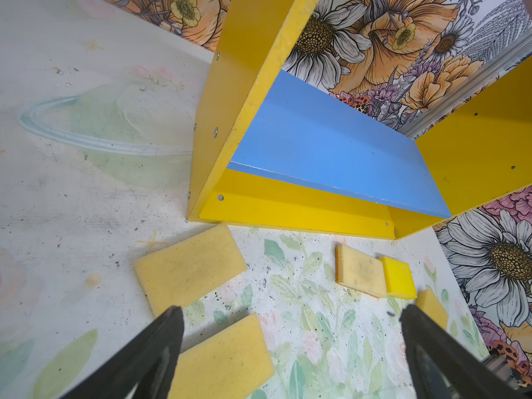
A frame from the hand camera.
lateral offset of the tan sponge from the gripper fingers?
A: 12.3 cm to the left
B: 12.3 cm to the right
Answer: A
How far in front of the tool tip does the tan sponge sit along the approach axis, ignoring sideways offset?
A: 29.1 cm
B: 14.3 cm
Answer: B
